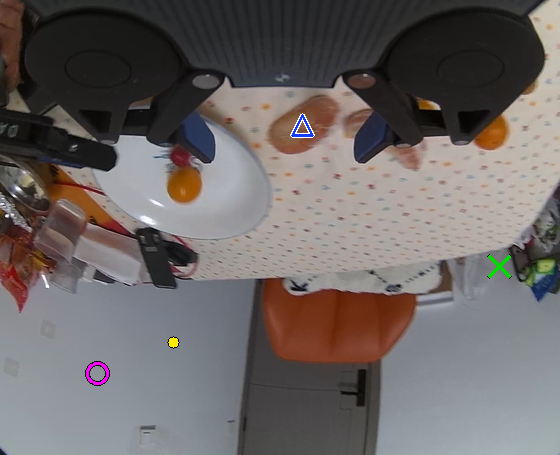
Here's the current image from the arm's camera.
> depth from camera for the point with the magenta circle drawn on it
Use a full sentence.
Along the camera's viewing axis, the point with the magenta circle drawn on it is 679 mm out.
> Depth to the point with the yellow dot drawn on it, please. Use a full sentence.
The range from the camera to the point with the yellow dot drawn on it is 1091 mm.
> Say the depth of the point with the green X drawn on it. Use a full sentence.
The scene depth at the point with the green X drawn on it is 1302 mm.
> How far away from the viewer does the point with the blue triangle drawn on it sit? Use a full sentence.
Seen from the camera, the point with the blue triangle drawn on it lies at a depth of 209 mm.
